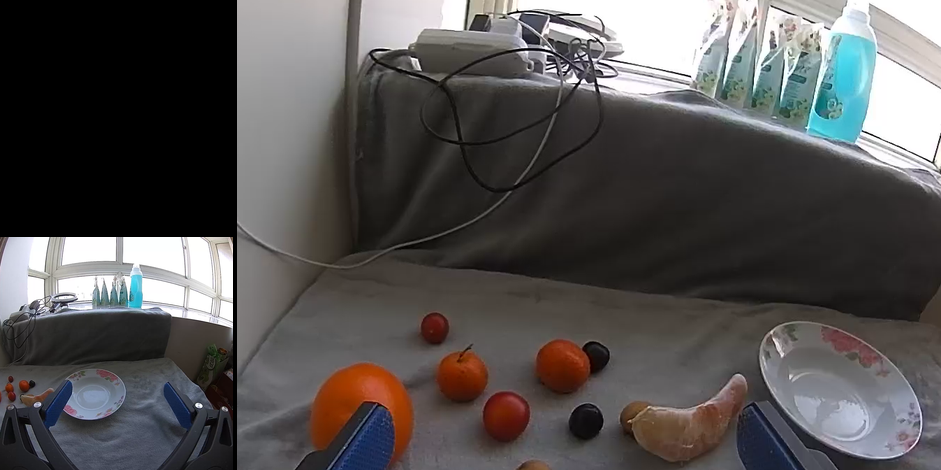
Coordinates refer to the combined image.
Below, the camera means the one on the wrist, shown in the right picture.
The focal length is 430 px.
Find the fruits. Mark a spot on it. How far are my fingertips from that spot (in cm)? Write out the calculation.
Where the fingertips would meet: at (564, 395), depth ≈ 13.1 cm
Fruits: at (505, 413), depth ≈ 27.3 cm
Forward = object depth - fingertip depth = 27.3 - 13.1 = 14.2 cm
Right of the fingertips ≈ -3.9 cm
Down from the fingertips ≈ 5.1 cm
Distance = √(forward² + right² + down²) = √(14.2² + (-3.9)² + 5.1²) = 15.6 cm
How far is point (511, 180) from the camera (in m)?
0.44
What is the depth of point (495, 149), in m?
0.42
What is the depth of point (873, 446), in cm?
26.8
